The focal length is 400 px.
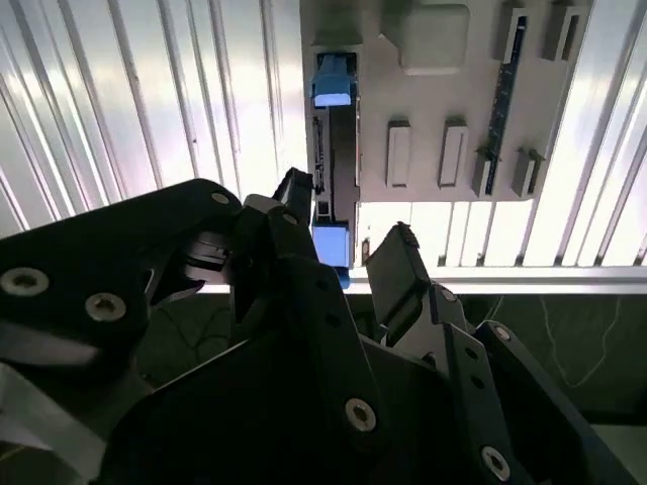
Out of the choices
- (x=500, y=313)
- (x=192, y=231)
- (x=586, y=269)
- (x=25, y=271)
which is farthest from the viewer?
(x=500, y=313)

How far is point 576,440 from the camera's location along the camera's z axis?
0.274ft

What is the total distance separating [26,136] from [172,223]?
0.384 metres

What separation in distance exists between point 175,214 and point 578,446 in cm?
10.0

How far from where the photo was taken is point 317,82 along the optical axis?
187 mm

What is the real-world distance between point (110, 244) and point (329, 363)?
0.046m

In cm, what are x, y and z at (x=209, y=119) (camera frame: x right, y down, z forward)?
(-9.9, -10.7, 35.4)

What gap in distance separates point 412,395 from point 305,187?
0.080 meters

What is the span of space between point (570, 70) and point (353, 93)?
234 millimetres

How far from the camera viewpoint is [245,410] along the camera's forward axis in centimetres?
6.4

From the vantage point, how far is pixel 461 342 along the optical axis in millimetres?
94

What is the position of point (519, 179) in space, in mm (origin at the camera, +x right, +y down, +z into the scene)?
(171, -53, 345)

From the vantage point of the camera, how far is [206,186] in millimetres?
107

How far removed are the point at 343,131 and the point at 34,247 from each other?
0.499 feet

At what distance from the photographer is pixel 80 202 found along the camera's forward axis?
0.406 meters

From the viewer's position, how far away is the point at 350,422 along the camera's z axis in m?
0.061

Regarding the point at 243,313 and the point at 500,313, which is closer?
the point at 243,313

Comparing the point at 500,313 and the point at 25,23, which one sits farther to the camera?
the point at 500,313

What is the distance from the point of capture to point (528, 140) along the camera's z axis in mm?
340

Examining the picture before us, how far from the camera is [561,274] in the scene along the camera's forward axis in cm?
41.9

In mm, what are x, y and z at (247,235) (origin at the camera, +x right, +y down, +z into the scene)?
(-19, -1, 103)

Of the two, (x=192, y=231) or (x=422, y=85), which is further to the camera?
(x=422, y=85)

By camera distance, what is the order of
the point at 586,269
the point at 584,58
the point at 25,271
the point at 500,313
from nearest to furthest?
the point at 25,271
the point at 584,58
the point at 586,269
the point at 500,313
